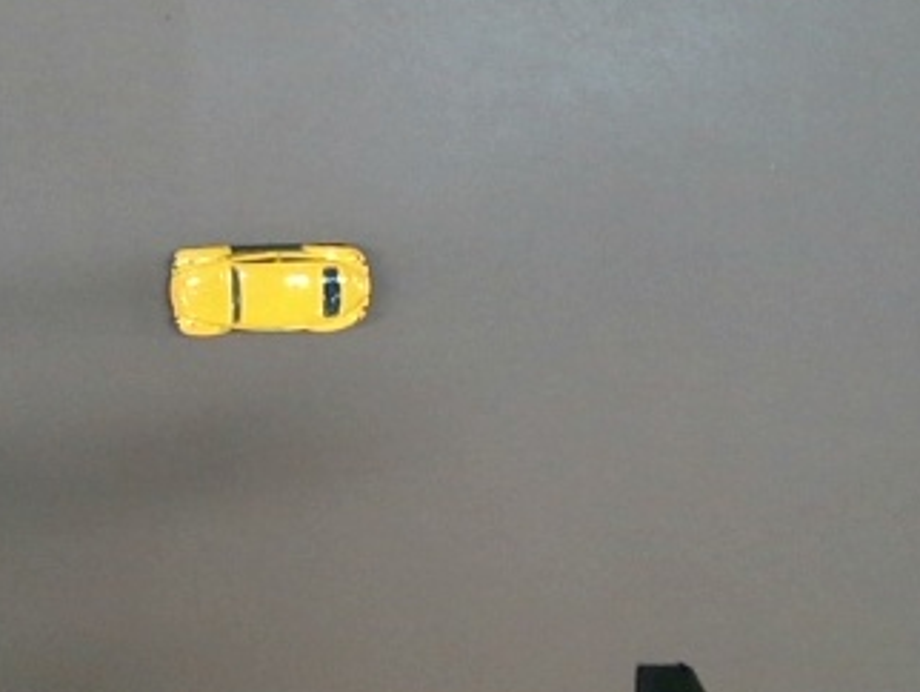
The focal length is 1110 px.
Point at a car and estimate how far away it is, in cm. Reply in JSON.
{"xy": [270, 290], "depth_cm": 56.1}
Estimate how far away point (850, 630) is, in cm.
62.8
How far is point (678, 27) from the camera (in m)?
0.59
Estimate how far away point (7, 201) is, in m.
0.59
